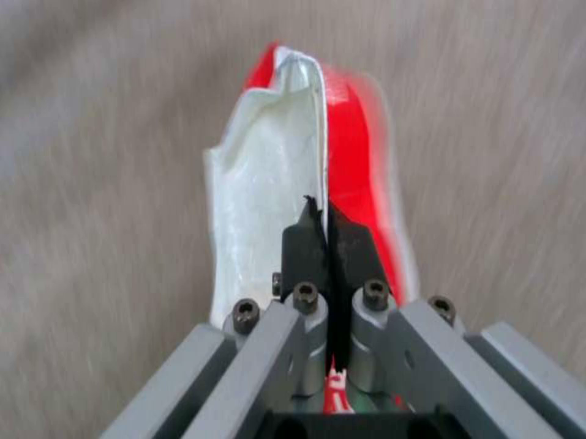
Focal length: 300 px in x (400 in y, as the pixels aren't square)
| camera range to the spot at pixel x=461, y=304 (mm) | 208 |
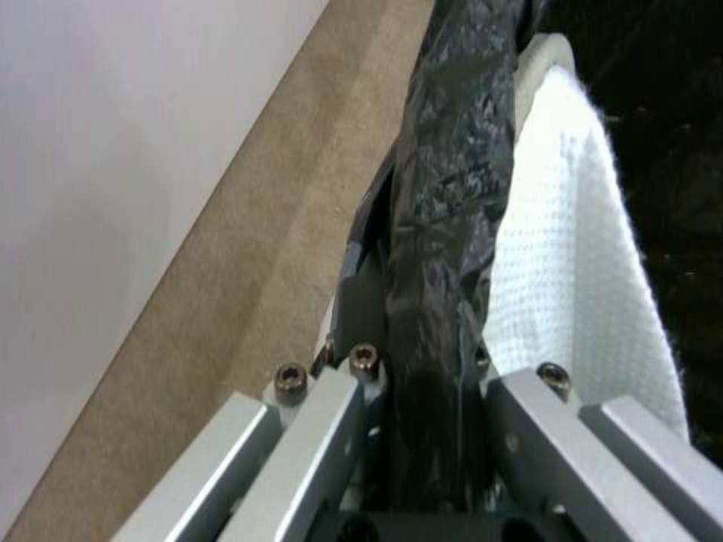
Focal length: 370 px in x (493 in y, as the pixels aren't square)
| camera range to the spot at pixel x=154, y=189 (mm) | 474 |
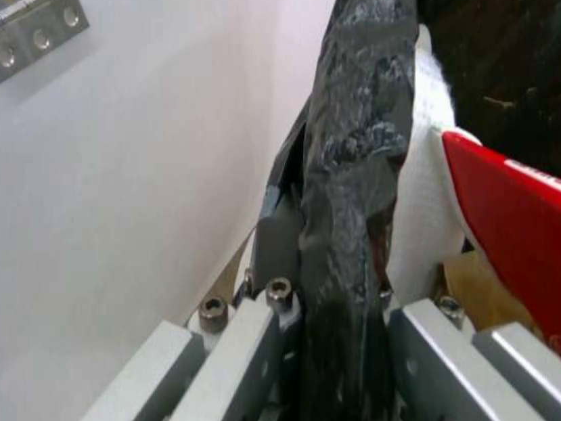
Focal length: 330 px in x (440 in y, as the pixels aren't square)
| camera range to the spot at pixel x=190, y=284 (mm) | 452 |
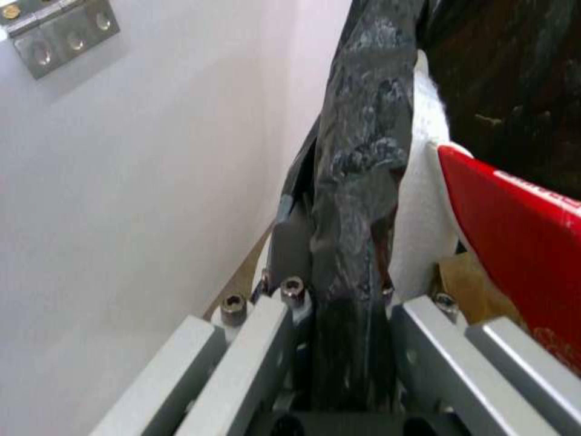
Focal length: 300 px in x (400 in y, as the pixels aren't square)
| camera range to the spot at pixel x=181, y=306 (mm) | 435 |
